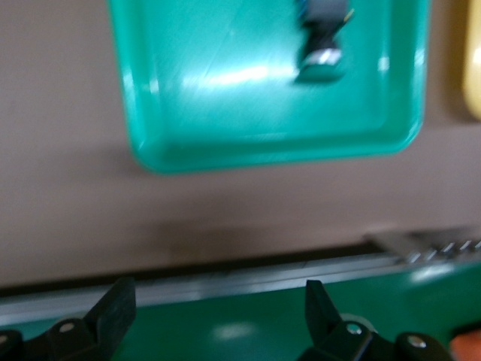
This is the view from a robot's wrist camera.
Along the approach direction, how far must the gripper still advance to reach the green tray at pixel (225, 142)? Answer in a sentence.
The gripper's remaining advance to be level with the green tray at pixel (225, 142) is 115 mm.
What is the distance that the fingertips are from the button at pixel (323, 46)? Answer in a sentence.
Measured from the fingertips, the button at pixel (323, 46) is 199 mm away.
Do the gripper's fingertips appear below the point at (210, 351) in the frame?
No.
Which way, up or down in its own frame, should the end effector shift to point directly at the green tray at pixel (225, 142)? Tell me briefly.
Move up.
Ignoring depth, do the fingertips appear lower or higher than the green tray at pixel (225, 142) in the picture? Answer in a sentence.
The fingertips are lower in the picture.
